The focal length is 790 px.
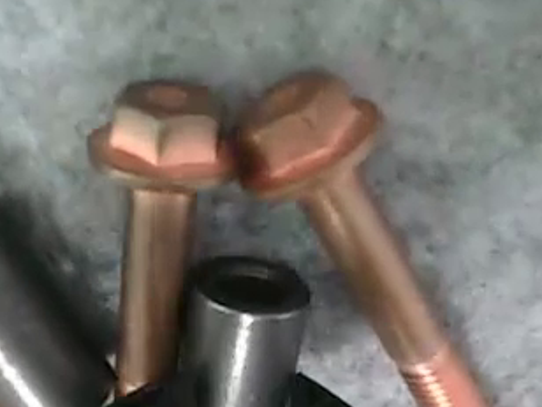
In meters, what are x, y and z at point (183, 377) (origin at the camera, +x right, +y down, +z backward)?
(-0.013, 0.025, -0.113)

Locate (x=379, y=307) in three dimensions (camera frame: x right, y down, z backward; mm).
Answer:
(16, 15, -117)

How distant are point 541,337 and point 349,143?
0.177 ft

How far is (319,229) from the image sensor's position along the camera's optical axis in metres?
0.113

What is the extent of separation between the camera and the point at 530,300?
12.8cm

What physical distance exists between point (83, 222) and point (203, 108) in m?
0.030

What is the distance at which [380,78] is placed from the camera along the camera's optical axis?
11.3 cm

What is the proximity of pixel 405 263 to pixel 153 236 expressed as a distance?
0.037 metres

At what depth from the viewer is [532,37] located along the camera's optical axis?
112mm

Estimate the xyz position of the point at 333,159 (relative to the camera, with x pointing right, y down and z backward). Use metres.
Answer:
(0.008, -0.006, -0.101)

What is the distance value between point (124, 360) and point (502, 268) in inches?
2.39

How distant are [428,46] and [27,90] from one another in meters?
0.056

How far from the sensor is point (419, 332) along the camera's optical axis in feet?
0.389

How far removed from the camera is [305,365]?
0.131 m

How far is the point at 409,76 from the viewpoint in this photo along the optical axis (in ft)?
0.371

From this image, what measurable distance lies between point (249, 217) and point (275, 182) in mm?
19

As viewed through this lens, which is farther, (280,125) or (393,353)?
(393,353)

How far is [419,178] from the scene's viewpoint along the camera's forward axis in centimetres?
11.9

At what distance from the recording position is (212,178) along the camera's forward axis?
103 mm

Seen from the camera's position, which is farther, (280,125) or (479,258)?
(479,258)
